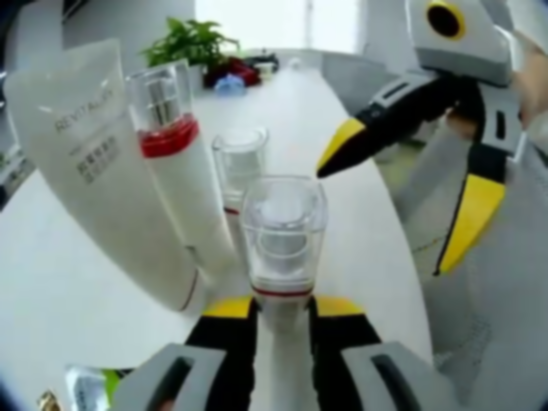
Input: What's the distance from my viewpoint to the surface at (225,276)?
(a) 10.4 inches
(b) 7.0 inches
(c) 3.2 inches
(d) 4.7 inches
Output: (b) 7.0 inches
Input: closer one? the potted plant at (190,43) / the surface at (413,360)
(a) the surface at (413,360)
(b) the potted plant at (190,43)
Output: (a) the surface at (413,360)
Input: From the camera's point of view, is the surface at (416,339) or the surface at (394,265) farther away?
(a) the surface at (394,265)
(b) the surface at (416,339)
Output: (a) the surface at (394,265)
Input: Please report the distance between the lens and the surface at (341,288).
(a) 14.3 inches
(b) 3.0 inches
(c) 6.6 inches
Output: (c) 6.6 inches
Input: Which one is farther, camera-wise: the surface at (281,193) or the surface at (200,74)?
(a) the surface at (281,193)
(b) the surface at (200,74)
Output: (b) the surface at (200,74)
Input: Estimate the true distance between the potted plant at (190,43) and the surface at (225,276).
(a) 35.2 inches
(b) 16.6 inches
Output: (a) 35.2 inches
